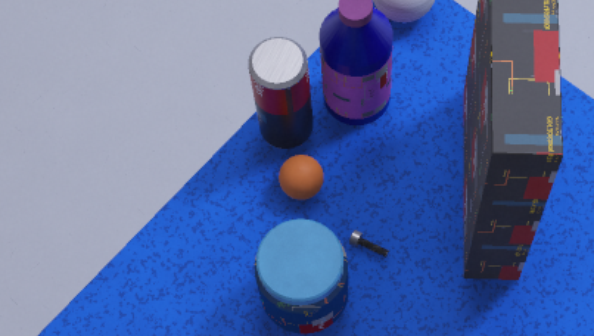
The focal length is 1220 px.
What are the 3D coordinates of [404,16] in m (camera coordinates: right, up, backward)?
(0.107, 0.150, -1.214)

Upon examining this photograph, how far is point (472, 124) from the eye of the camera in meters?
1.081

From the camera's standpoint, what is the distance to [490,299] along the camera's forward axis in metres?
1.127

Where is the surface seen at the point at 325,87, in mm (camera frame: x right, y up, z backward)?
(27, 77, -1176)

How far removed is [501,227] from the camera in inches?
39.84

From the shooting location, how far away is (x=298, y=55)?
1089 millimetres

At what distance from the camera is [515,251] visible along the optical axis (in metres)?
1.062

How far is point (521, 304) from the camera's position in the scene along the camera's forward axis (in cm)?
112.3

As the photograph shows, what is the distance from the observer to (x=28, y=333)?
2.029m

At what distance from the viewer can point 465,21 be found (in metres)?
1.249

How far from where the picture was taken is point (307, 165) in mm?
1146
